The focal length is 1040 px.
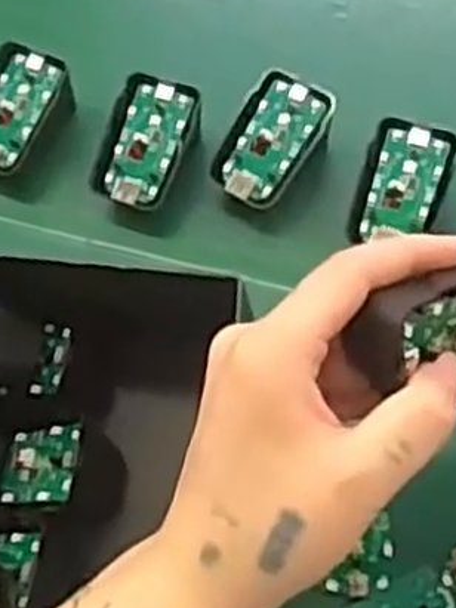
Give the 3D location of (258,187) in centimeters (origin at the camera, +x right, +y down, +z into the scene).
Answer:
(1.5, -5.9, 52.1)

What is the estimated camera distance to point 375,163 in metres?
0.509

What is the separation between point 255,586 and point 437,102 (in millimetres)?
323

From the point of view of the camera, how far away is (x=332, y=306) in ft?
1.093

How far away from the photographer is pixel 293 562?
321mm

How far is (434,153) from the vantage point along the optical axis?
50.2 centimetres

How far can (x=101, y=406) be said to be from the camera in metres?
0.486

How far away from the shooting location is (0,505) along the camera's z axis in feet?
1.470

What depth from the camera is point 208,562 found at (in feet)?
1.070

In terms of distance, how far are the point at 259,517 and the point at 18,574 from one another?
0.148 meters

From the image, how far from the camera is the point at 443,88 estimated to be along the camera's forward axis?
56.2cm

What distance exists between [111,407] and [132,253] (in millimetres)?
94

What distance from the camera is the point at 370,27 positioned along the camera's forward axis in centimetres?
58.4

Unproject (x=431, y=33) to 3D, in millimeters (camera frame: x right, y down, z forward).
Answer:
(117, -156, 578)

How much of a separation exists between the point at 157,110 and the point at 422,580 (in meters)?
0.262

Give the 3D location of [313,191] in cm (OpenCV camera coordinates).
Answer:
(4.6, -6.1, 55.4)
